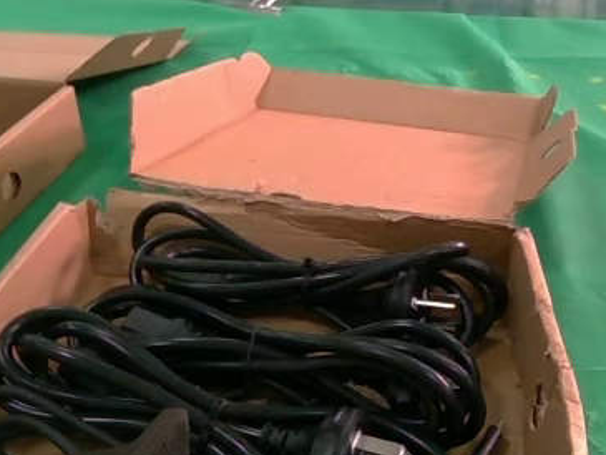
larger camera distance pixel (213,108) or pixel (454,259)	pixel (213,108)
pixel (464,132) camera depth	18.5 inches
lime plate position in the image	not in the image
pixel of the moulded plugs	(361,442)
